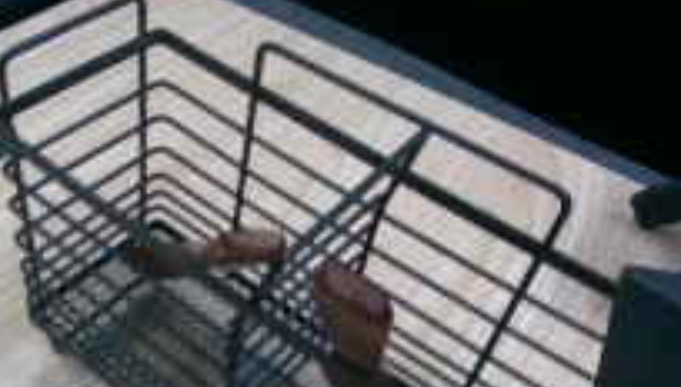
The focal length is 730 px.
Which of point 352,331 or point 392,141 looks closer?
point 352,331

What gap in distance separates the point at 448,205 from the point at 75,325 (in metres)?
0.171

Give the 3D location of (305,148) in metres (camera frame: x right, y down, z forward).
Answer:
(-0.023, -0.027, 0.454)

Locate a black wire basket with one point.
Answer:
[298,325]

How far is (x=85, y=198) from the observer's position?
20.2 cm

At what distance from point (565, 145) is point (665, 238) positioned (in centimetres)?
98.5

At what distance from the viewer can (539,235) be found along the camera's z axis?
0.435 meters

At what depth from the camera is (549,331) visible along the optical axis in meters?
0.378

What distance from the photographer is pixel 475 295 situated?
38.8 centimetres

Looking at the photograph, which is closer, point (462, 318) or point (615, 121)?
point (462, 318)

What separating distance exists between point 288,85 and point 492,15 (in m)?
0.939

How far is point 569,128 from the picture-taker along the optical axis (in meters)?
1.407

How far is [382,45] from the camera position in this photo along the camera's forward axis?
59.62 inches

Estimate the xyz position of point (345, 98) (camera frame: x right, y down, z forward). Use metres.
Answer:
(0.001, -0.063, 0.502)

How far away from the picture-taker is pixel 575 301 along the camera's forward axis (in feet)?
1.314

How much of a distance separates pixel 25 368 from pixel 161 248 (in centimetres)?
14.7

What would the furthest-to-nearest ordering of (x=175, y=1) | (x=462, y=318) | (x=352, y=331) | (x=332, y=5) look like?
(x=332, y=5)
(x=175, y=1)
(x=462, y=318)
(x=352, y=331)

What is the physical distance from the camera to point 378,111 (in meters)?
0.498
